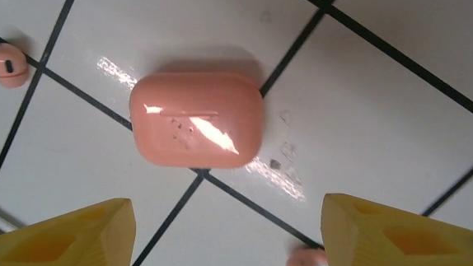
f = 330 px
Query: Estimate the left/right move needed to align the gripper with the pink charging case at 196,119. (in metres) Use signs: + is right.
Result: -0.012
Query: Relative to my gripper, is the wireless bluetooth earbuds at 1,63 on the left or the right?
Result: left
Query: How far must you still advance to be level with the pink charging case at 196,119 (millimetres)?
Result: 51
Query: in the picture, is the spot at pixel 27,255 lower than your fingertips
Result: Yes
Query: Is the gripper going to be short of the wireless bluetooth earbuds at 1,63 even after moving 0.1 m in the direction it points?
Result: No
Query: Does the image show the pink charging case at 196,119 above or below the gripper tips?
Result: Above
